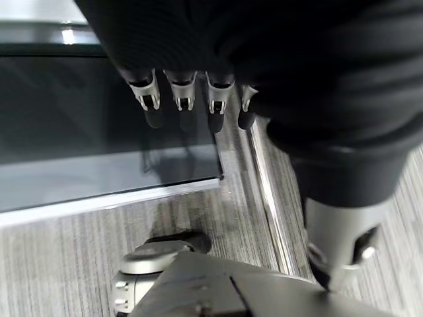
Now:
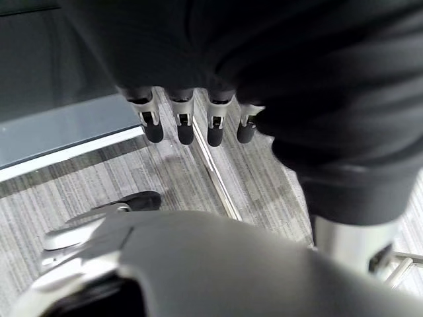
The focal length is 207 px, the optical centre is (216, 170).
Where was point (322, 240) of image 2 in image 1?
on the gripper
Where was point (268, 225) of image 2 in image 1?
hidden
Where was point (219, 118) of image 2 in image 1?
on the gripper
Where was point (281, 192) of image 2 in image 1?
hidden
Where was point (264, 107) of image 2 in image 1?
on the gripper
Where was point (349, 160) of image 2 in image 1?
on the gripper
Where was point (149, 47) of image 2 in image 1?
on the gripper
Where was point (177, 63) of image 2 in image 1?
on the gripper
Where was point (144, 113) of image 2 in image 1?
on the gripper
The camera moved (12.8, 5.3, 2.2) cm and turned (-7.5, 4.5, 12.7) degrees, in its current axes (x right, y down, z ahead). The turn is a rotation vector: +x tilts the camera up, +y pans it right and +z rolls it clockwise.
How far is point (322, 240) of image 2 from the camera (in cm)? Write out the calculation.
Same point in image 1: it moves with the camera, so can't triangulate
Depth by eye ≈ 8.3 cm
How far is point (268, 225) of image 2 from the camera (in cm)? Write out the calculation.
Same point in image 1: hidden, so can't triangulate
Depth by eye ≈ 67.2 cm
